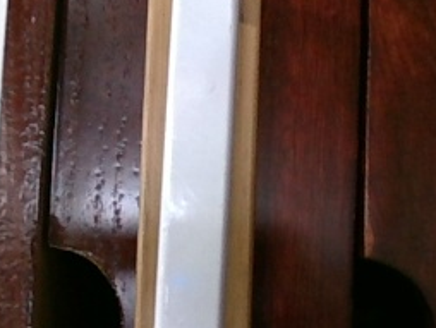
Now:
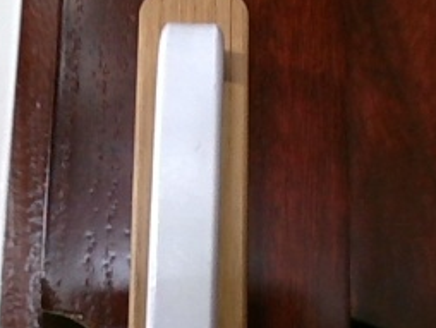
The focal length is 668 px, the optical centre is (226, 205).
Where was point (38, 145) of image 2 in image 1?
[33, 63]
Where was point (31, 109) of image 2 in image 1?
[26, 23]
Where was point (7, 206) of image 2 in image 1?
out of view
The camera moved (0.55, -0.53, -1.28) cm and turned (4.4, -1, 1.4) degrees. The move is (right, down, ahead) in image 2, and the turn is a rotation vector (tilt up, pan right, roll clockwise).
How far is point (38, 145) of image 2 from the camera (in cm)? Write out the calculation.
Match in image 1: (33, 63)
Lens distortion: small
Without the rotation = (33, 63) rotated by (-4.4, 1, -1.4) degrees = (45, 121)
Disparity in y = 121 - 145 = -24 px
Pixels from centre = 121 - 205 = -84 px
Depth = (focal length * move down - pixels from centre * move ahead) / disparity = (668 * (-0.53) - (-84) * (-1.28)) / (-24) = (-354.04 - 107.52) / (-24) = -461.56 / (-24) = 19.2 cm
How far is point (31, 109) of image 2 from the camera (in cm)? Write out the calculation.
Match in image 1: (26, 23)
Lens distortion: small
Without the rotation = (26, 23) rotated by (-4.4, 1, -1.4) degrees = (38, 82)
Disparity in y = 82 - 109 = -27 px
Pixels from centre = 82 - 205 = -123 px
Depth = (focal length * move down - pixels from centre * move ahead) / disparity = (668 * (-0.53) - (-123) * (-1.28)) / (-27) = (-354.04 - 157.44) / (-27) = -511.48 / (-27) = 18.9 cm
